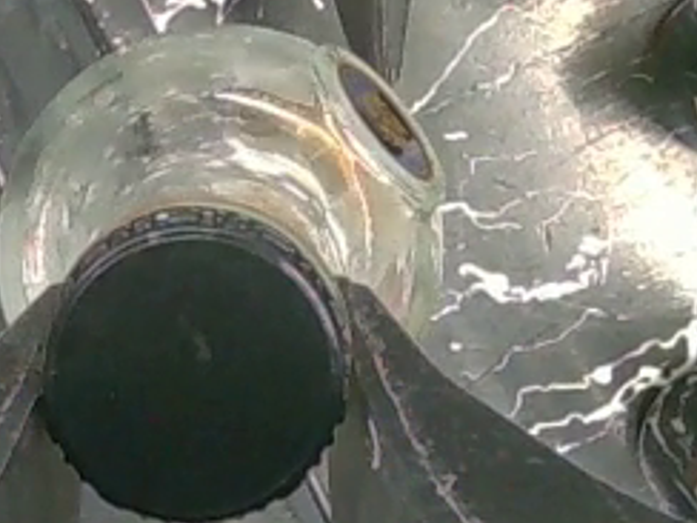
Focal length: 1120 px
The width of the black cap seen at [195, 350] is 3.0 cm.
